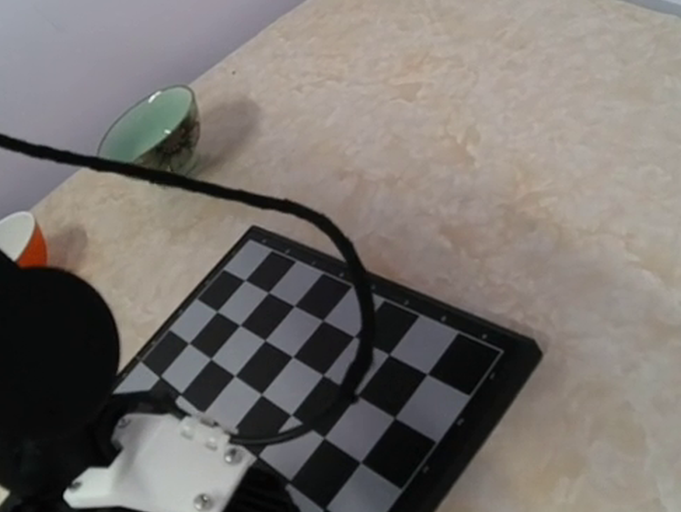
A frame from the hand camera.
Relative to the camera, the surface at [304, 98] sits at a depth of 29 in.
Seen from the camera, the surface at [620, 41] lies at a depth of 22 in.
From where the picture was taken, the surface at [42, 359] is about 9 in away.
Of the surface at [58, 198] and the surface at [128, 260], the camera is farther from the surface at [58, 198].
The depth of the surface at [496, 268] is 18 in.
